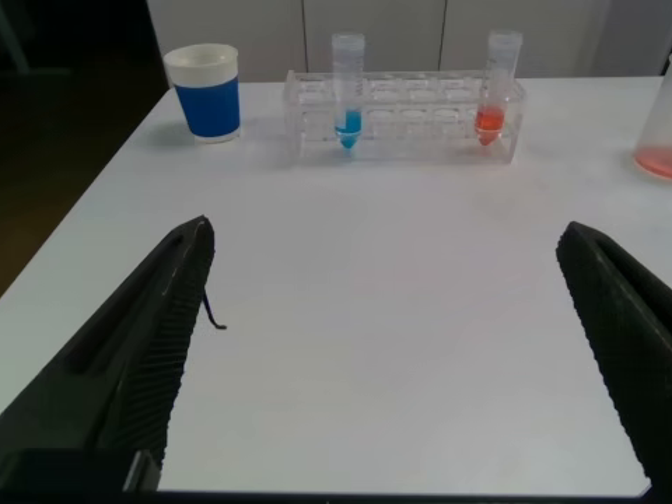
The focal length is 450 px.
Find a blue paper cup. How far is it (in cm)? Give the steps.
Location: (203, 69)
Endpoints: (200, 45), (204, 140)
Size in pixels = sqrt((204 - 200)^2 + (140 - 45)^2) = 95 px
Physical size ≈ 10.6 cm
Distance = focal length * physical size / size in pixels = 450 * 10.6 / 95 = 50.2 cm
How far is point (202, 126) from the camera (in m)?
0.51
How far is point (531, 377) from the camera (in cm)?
28.2
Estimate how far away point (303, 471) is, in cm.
24.2
